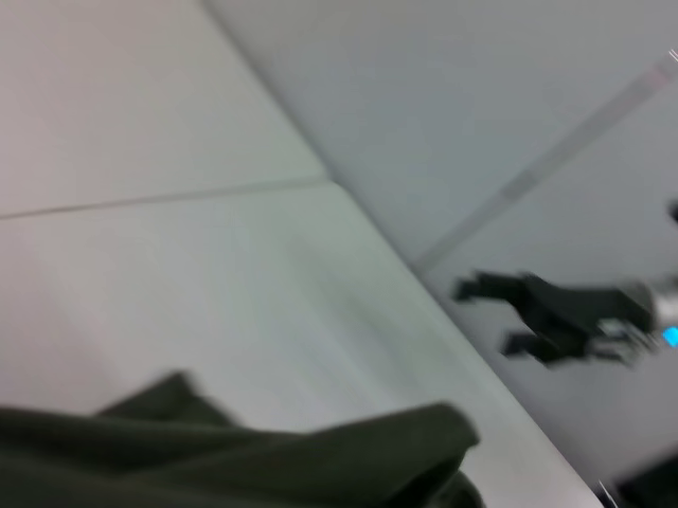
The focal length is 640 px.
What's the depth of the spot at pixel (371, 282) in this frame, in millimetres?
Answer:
773 mm.
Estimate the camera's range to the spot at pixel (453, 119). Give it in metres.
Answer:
0.813 m.
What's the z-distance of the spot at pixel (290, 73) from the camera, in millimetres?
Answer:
899 mm.
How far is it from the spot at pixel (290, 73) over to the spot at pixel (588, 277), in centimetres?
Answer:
47.5 cm.
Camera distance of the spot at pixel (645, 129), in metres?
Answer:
0.723 m.
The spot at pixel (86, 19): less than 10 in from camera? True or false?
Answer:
False.
